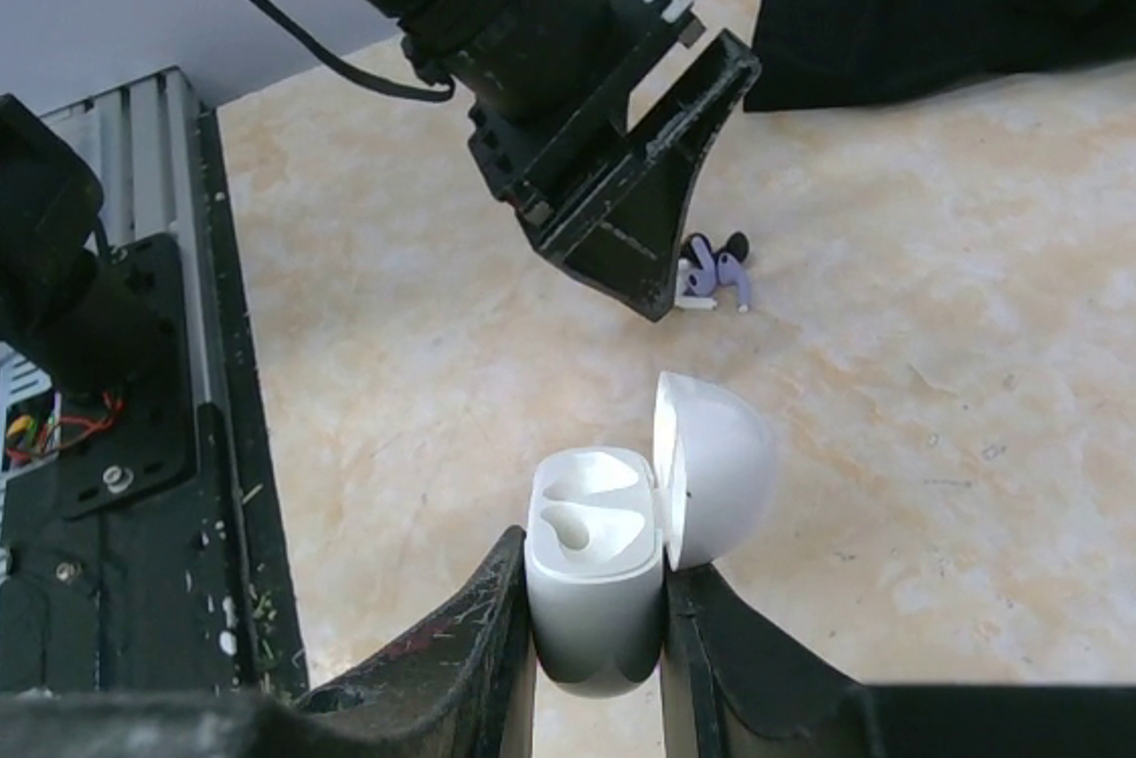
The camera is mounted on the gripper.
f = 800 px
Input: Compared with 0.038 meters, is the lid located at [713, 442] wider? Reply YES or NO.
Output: NO
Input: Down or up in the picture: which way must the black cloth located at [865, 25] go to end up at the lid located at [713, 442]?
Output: down
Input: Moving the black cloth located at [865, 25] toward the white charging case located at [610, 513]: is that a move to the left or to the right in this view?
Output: left
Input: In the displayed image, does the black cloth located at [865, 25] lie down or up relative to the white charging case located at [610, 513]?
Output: up
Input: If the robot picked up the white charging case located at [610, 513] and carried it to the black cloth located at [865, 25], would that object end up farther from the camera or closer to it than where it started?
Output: farther
